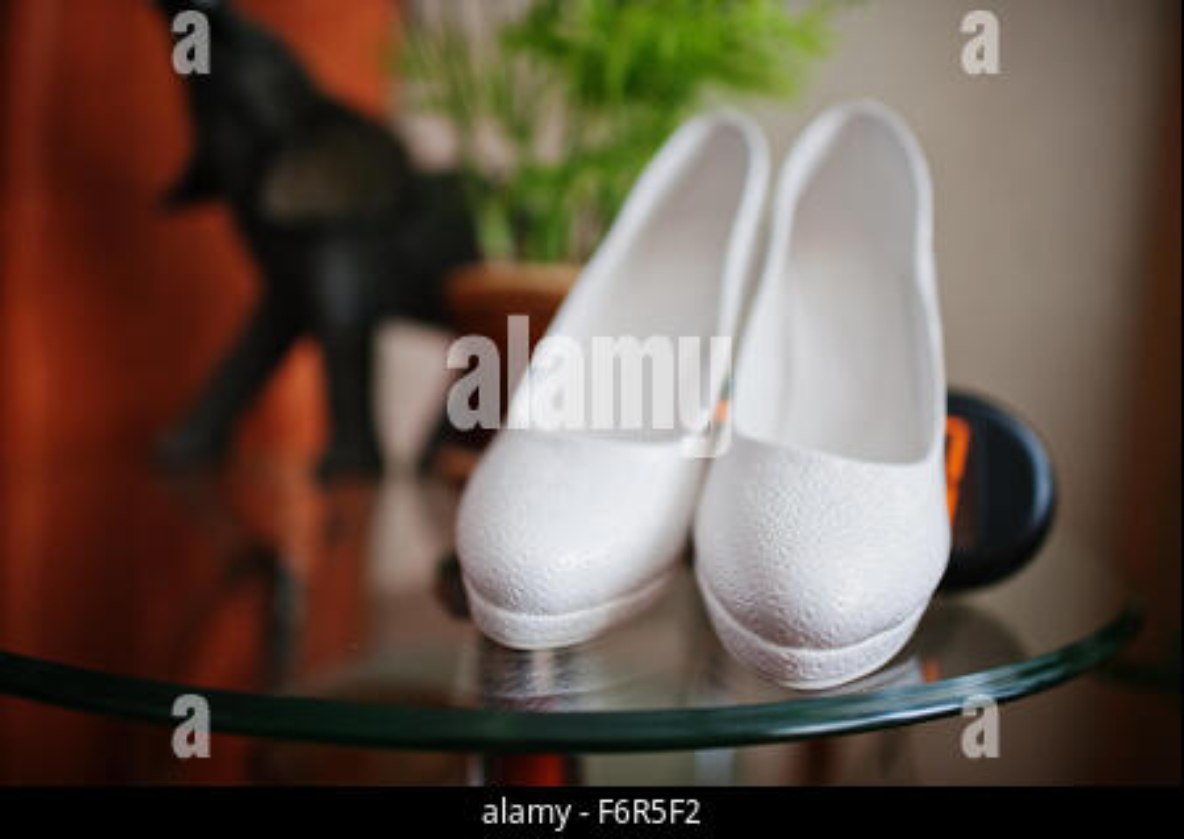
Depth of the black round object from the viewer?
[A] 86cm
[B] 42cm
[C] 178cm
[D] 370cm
[B]

